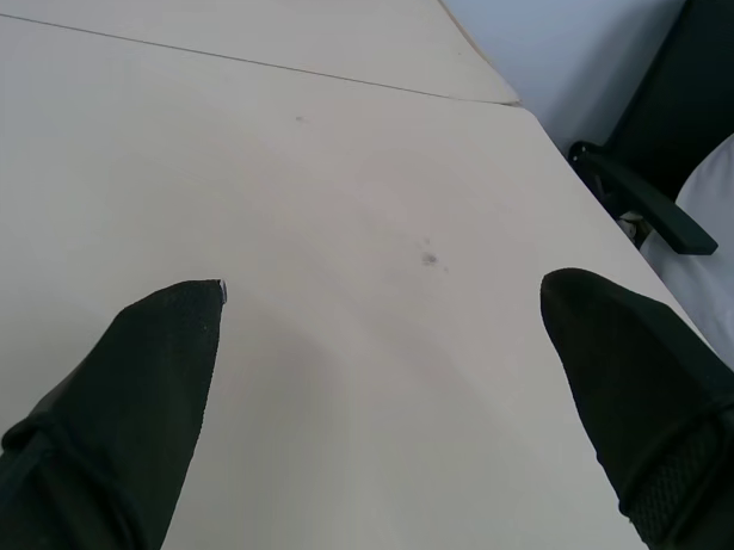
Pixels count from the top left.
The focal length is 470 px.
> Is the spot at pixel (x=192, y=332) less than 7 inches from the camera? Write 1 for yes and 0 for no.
1
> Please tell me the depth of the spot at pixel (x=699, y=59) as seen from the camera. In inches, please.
31.7 inches
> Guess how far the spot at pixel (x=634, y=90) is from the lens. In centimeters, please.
88.0 centimeters
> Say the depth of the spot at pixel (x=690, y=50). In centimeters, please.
80.0 centimeters
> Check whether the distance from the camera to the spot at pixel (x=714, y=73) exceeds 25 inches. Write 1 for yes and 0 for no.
1
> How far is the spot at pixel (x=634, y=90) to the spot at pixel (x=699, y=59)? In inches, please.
4.2 inches
